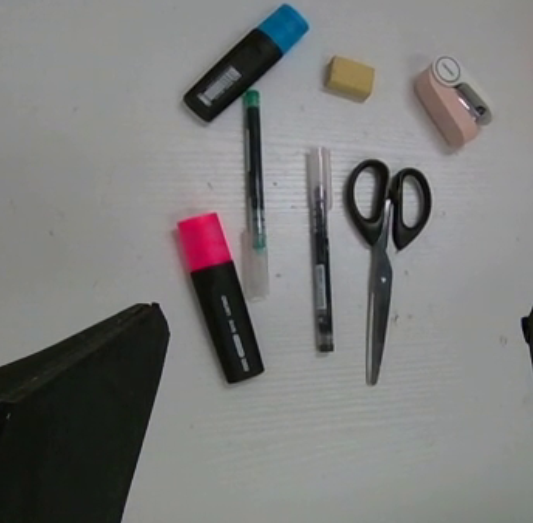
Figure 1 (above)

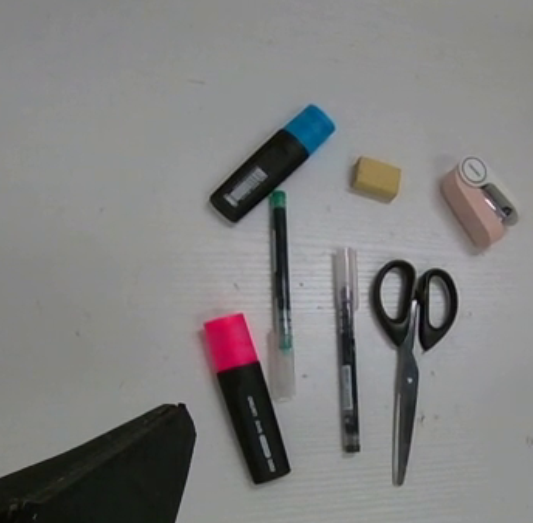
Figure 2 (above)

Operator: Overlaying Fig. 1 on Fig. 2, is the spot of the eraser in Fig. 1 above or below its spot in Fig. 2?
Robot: above
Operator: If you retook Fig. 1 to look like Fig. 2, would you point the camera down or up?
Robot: up
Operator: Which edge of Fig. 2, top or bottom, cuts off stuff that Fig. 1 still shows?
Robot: bottom
